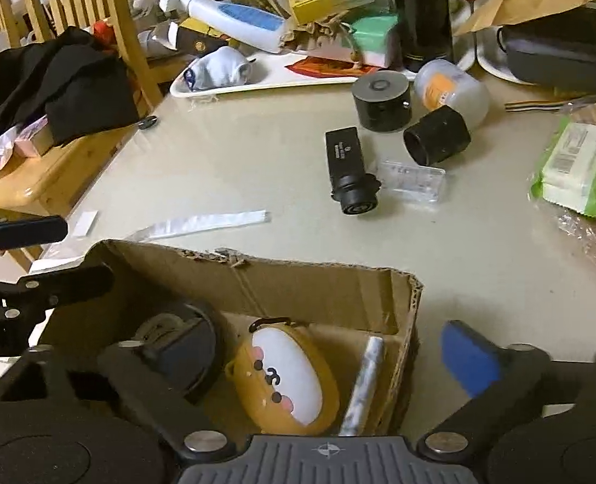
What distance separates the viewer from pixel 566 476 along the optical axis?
4.0cm

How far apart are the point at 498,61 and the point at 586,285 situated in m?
0.311

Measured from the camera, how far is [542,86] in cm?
37.7

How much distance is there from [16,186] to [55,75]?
24.6 centimetres

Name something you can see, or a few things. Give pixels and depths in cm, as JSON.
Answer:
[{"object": "beige table", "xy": [251, 153], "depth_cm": 43.6}]

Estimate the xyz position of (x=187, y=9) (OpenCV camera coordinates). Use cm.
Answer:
(-18.4, -36.7, 56.3)

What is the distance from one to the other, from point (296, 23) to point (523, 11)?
26.7cm

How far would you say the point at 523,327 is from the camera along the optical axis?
0.769 ft

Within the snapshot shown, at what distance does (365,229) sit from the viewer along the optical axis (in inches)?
12.81

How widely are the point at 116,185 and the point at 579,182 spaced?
489 mm

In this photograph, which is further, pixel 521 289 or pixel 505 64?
pixel 505 64

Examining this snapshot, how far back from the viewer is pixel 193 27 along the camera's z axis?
56.5 cm

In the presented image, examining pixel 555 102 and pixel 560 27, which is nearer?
pixel 560 27

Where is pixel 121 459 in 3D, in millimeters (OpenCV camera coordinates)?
(-25, 31, 48)

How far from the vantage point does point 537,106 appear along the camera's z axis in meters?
0.360

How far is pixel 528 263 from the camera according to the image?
0.261m

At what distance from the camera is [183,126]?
1.706 ft

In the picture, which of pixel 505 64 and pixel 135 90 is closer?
pixel 505 64
